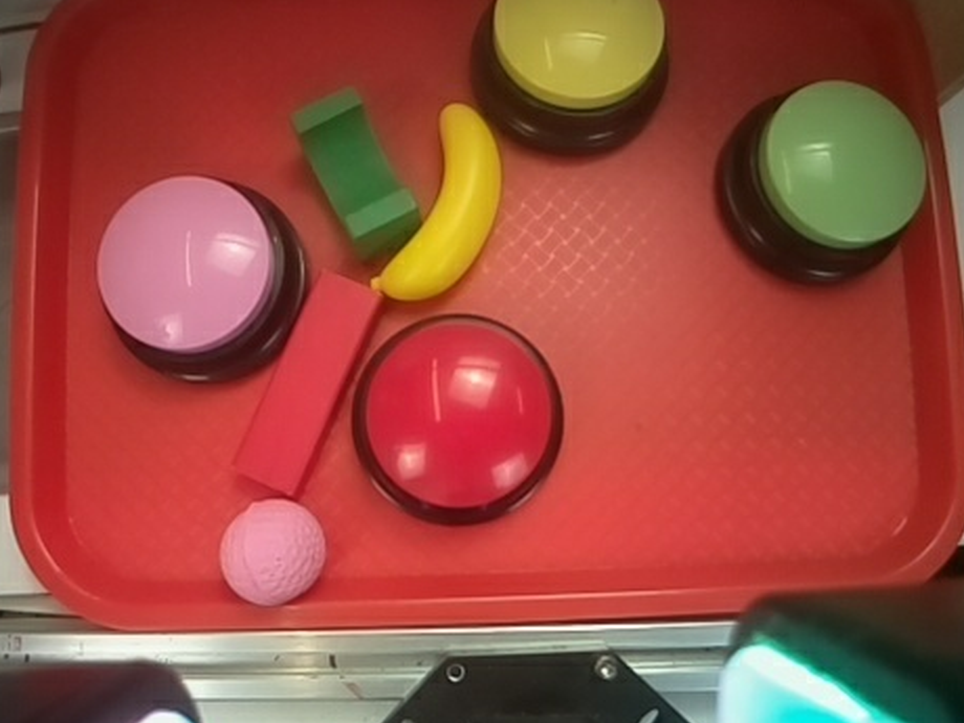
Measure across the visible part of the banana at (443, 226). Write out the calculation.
Real size ≈ 8.1 cm
Opposite edges: (413, 301), (485, 124)
Apparent size = √((485 − 413)² + (301 − 124)²) = 191 px
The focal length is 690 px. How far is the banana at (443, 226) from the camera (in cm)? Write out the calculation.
Distance = focal length × real size / apparent size = 690 × 8.1 / 191 = 29.3 cm
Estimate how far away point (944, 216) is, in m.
0.285
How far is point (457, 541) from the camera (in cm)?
28.7
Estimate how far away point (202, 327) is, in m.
0.266
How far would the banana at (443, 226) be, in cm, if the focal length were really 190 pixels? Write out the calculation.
Distance = focal length × real size / apparent size = 190 × 8.1 / 191 = 8.1 cm
